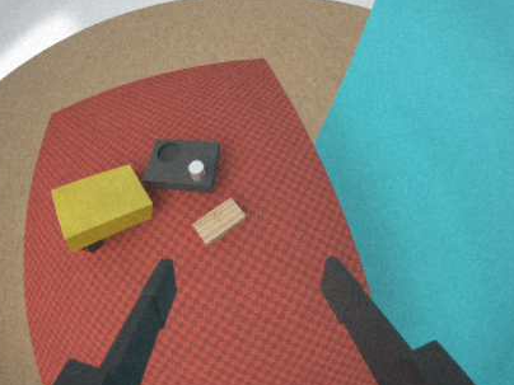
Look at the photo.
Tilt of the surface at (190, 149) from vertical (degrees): 90°
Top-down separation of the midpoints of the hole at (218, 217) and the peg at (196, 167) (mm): 71 mm
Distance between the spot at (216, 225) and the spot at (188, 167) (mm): 93 mm
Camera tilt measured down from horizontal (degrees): 65°
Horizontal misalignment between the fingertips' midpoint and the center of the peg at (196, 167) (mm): 170 mm
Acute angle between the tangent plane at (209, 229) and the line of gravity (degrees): 89°
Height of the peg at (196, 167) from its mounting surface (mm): 24 mm
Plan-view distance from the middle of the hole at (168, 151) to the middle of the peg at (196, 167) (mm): 71 mm
